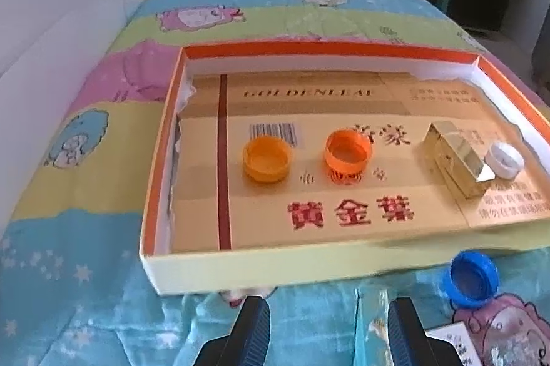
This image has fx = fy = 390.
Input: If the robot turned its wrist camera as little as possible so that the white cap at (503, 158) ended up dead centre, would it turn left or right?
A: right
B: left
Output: A: right
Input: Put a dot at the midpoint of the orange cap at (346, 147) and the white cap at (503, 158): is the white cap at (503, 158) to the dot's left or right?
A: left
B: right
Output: B: right
